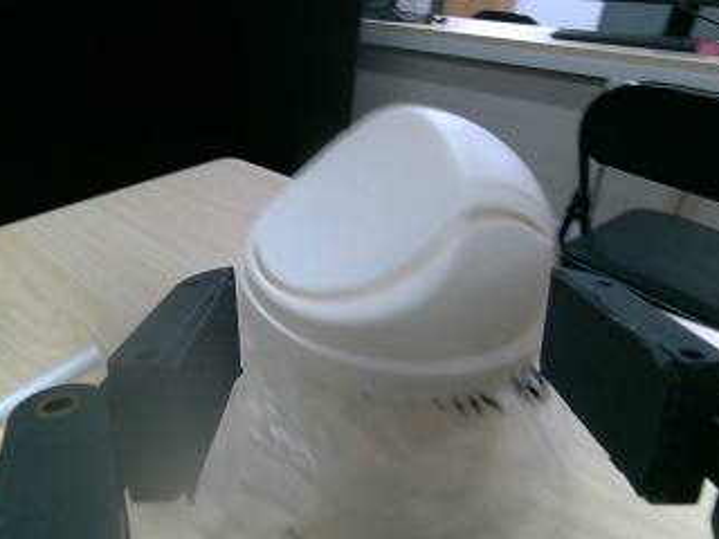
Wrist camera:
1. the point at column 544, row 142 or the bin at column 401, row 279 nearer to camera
the bin at column 401, row 279
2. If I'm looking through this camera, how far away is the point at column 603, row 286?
92 millimeters
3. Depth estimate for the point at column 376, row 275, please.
169 millimeters
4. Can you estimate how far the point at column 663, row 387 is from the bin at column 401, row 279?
101 millimeters
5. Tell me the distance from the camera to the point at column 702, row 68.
1173 millimeters
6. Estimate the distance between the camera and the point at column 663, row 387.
69 millimeters
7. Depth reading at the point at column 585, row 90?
1353 millimeters
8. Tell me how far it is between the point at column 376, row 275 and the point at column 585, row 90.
1423 millimeters
